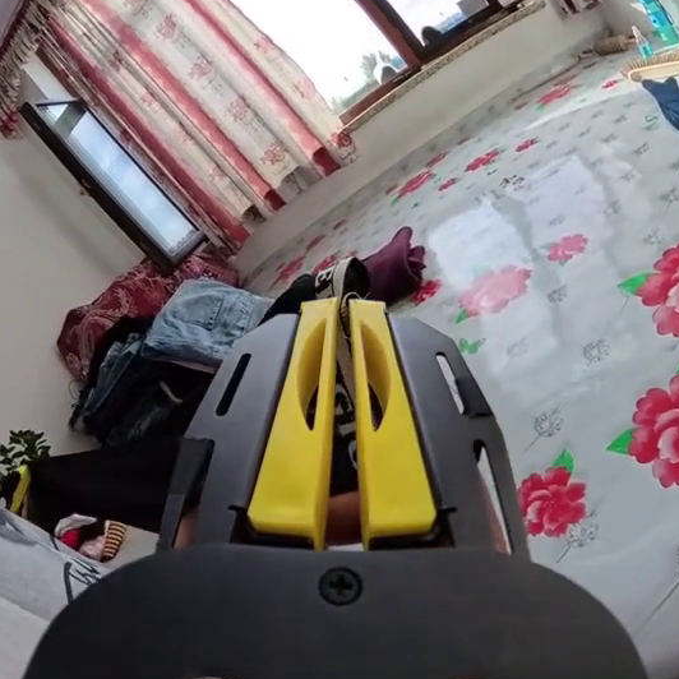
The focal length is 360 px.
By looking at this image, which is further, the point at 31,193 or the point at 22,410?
the point at 31,193

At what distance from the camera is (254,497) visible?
6.5 cm

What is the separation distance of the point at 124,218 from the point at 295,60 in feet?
4.56

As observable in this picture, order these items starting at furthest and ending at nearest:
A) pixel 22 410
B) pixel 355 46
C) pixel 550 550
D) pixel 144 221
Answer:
pixel 144 221 > pixel 355 46 > pixel 22 410 > pixel 550 550

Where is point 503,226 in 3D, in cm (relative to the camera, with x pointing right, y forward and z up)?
(41.2, 81.3, 27.4)

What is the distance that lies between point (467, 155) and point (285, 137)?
105.0 centimetres

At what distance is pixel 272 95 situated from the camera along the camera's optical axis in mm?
1705

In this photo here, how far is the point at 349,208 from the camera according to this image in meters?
2.05

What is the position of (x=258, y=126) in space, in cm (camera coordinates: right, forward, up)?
(-46.9, 182.4, 123.3)

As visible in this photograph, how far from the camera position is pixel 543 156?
92.1cm

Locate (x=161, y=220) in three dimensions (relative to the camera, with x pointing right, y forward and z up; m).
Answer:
(-1.262, 2.250, 0.830)

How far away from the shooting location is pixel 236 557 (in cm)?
5.0

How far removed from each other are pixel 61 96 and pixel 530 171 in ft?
10.19

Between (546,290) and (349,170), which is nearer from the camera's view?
(546,290)

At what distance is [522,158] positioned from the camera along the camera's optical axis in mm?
1007

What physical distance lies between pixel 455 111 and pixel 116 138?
7.134 ft

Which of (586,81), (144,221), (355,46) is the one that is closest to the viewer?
(586,81)

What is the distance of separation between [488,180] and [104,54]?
242.4 cm

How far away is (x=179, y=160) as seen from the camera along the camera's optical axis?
196.2 cm

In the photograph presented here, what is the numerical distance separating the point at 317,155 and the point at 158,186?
1.15 metres

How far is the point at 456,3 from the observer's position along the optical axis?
1489 millimetres

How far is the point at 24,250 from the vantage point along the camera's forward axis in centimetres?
177.5

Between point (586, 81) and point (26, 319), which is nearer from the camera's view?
point (586, 81)
